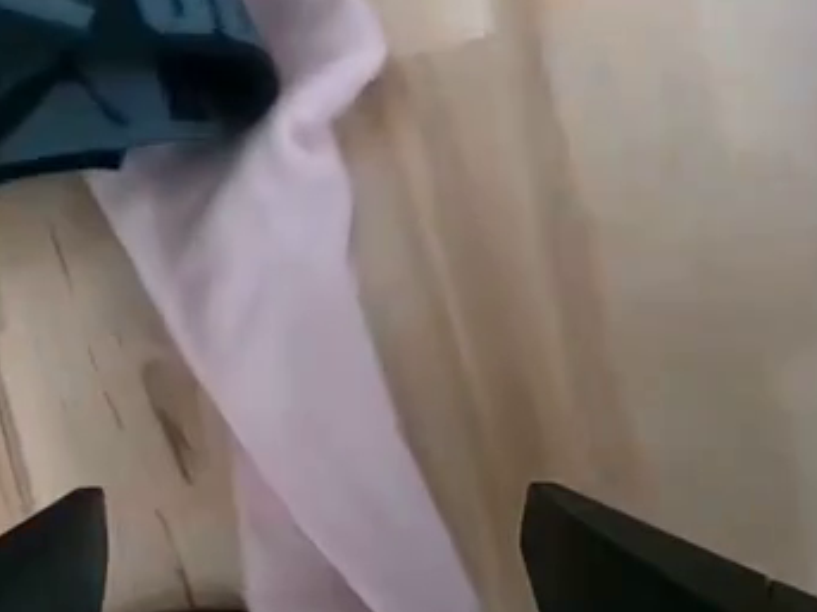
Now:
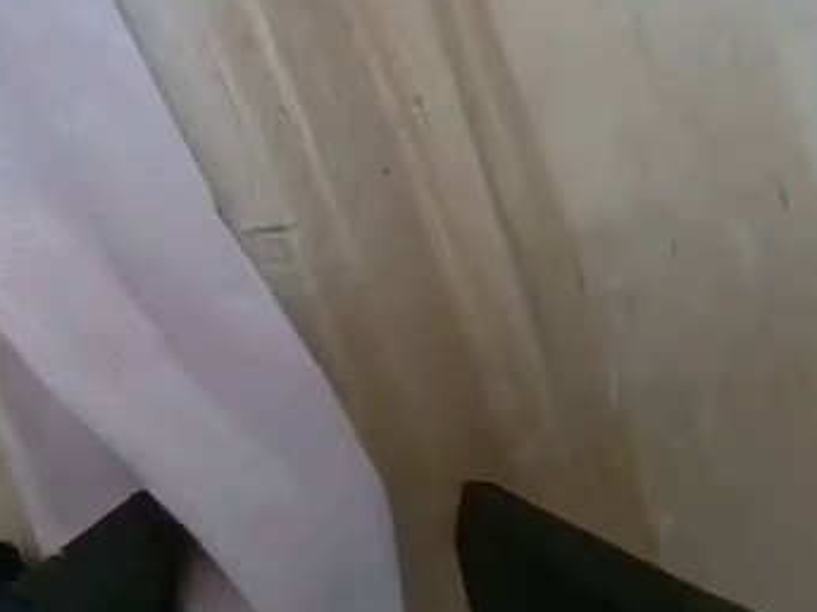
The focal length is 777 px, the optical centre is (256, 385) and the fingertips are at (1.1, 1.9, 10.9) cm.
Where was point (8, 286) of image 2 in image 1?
[270, 455]
